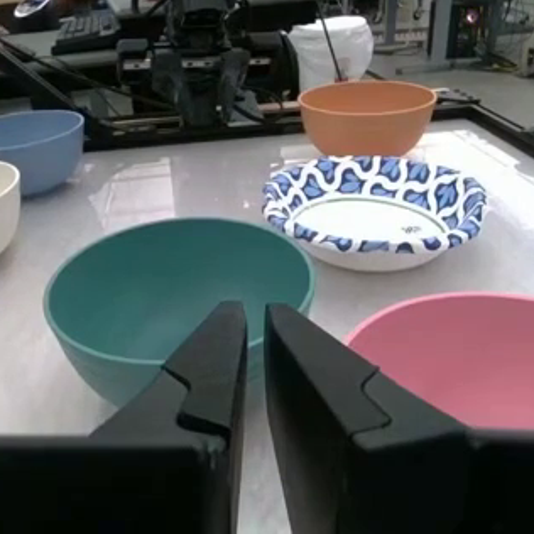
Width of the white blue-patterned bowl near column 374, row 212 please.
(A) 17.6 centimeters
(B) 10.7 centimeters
A
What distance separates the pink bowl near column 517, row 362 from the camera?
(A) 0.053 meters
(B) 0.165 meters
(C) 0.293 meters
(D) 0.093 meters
C
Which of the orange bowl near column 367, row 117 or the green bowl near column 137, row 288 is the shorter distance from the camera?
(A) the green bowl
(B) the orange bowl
A
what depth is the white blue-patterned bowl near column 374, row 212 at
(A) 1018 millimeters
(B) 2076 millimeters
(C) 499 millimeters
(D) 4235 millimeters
C
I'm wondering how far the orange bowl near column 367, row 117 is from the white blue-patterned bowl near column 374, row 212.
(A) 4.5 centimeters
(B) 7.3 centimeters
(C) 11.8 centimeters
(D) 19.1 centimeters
C
